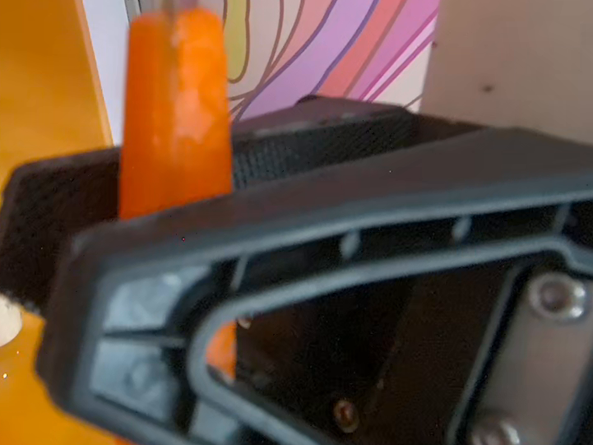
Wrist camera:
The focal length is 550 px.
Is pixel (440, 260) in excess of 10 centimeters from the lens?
no
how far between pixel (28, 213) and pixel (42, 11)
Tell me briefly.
Straight line: 17.9 centimeters.
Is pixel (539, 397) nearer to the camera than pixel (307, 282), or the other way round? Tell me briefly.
Pixel (307, 282).
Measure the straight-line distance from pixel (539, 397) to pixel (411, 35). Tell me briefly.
Best guess: 49.3 centimeters.
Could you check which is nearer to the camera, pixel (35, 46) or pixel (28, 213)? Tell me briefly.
pixel (28, 213)
